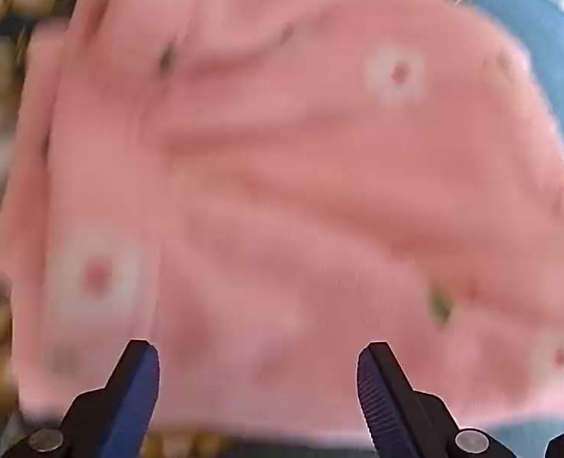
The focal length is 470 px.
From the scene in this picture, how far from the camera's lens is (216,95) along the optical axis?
15.5cm

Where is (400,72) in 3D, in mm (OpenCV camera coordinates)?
(50, -65, 182)

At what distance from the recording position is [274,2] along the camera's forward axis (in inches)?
6.56

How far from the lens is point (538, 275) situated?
169 millimetres

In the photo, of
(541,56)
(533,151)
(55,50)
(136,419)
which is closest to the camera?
(136,419)

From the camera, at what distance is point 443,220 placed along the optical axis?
167 mm

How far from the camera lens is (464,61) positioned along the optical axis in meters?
0.192

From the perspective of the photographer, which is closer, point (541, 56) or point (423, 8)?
point (423, 8)

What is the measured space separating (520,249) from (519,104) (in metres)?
0.072

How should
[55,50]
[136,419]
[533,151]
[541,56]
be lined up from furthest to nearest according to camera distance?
[541,56], [533,151], [55,50], [136,419]

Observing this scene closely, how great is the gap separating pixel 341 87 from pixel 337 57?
13mm

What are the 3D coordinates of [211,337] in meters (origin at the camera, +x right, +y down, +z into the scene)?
(-0.020, 0.032, 0.133)

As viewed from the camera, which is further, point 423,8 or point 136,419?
point 423,8

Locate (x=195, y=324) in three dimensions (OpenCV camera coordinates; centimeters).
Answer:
(-2.5, 2.8, 13.3)

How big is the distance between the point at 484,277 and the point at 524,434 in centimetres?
15.6

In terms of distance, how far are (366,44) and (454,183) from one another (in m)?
0.067

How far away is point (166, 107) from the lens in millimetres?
149

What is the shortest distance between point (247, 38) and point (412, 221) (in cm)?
9.0

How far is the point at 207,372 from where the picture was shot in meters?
0.132

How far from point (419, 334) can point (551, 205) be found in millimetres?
93

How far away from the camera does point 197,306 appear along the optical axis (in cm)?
13.4

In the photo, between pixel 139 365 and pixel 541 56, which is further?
pixel 541 56

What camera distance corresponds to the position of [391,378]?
9.8 cm
